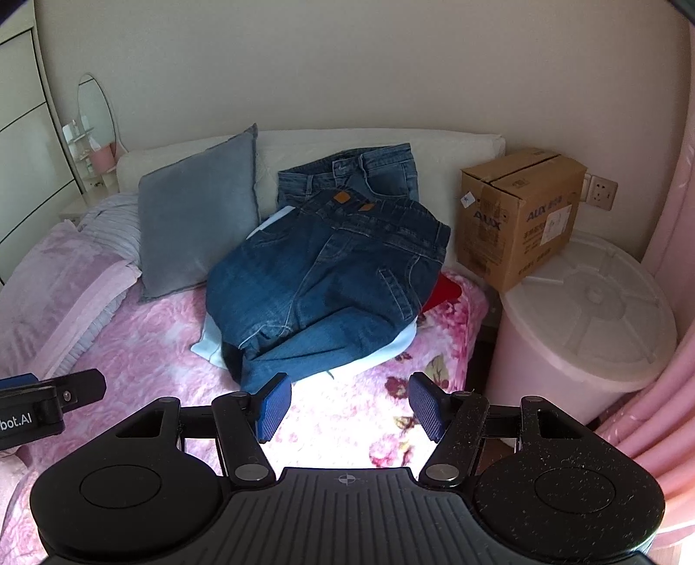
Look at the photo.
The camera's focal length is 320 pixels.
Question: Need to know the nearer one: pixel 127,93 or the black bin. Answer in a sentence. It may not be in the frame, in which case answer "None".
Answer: None

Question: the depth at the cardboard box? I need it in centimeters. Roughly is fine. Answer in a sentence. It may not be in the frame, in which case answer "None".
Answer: The depth is 49 cm.

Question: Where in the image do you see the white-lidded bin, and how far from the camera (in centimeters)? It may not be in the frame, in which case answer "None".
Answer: 600,313, 56 cm

